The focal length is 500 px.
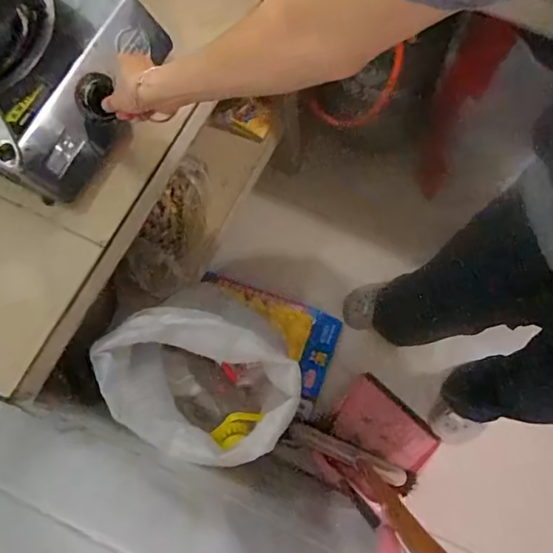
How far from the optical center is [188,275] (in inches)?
40.31

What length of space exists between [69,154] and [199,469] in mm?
464

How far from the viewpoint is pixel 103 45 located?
66.4 centimetres

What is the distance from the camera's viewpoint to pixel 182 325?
2.559ft

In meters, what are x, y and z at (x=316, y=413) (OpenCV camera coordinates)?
(0.099, 0.322, 1.172)

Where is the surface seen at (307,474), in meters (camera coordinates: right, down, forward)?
(0.076, 0.446, 1.128)

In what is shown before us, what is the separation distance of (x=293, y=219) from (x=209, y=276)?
287 mm

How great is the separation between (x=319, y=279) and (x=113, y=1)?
0.839m

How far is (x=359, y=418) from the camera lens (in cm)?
119.6

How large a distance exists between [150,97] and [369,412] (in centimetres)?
90.9

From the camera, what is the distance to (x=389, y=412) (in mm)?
1219

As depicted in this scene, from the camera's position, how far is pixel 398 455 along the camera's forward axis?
118.9 cm

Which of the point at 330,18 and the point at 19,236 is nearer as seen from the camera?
the point at 330,18

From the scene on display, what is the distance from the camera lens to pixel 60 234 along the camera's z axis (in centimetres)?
84.7

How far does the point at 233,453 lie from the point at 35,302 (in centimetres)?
38.6

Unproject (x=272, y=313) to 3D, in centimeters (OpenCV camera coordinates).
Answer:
(-0.4, 8.8, 118.4)

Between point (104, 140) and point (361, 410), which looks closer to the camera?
point (104, 140)

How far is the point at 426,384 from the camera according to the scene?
1.226 m

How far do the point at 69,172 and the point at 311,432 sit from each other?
0.768 metres

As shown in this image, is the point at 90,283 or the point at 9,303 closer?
the point at 90,283

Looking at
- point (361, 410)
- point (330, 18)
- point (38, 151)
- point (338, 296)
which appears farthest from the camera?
point (338, 296)

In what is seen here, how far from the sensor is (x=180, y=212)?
1008mm

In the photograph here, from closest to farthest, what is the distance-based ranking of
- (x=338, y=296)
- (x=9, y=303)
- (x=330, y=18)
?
(x=330, y=18) → (x=9, y=303) → (x=338, y=296)
